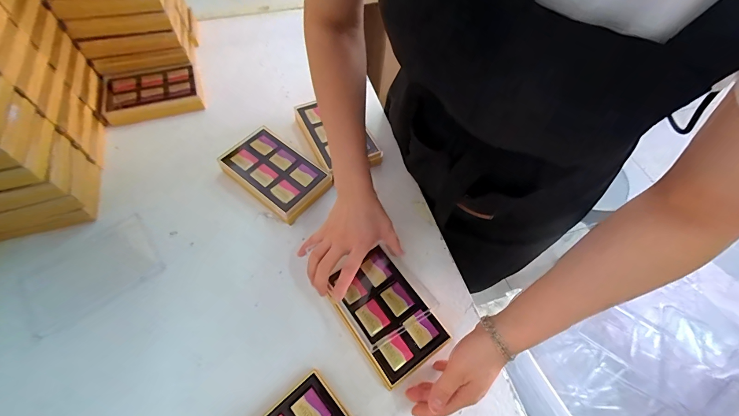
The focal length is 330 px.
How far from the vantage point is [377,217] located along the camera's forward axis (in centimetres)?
44.9

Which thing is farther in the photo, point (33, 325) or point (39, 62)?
point (39, 62)

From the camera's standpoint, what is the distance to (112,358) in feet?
1.44

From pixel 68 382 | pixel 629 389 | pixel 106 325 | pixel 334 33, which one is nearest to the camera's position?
pixel 334 33

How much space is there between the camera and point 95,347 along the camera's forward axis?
44.5 cm

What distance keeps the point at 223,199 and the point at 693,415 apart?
0.96m

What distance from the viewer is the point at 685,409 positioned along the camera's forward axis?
0.63m

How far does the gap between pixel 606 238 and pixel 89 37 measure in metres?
0.87

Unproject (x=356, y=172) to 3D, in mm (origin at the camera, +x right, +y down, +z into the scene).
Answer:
(-16, -45, 431)

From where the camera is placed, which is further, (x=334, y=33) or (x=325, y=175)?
(x=325, y=175)

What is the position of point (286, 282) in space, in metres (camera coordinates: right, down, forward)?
(-0.125, 0.113, 0.503)

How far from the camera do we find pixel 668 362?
27.17 inches

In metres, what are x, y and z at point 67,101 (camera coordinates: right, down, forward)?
(-0.504, -0.178, 0.553)

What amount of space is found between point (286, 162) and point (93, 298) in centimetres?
33.9

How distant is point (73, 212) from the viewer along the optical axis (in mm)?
509

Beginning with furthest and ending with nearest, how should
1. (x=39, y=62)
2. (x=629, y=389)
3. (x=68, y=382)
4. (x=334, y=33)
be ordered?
(x=629, y=389) → (x=39, y=62) → (x=68, y=382) → (x=334, y=33)

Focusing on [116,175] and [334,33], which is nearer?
[334,33]

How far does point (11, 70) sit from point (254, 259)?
0.41m

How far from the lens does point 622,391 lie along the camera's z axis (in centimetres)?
68.0

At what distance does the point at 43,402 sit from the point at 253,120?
0.51 meters

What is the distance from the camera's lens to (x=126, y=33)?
629mm

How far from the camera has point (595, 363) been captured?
2.371 ft

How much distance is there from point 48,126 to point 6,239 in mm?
188
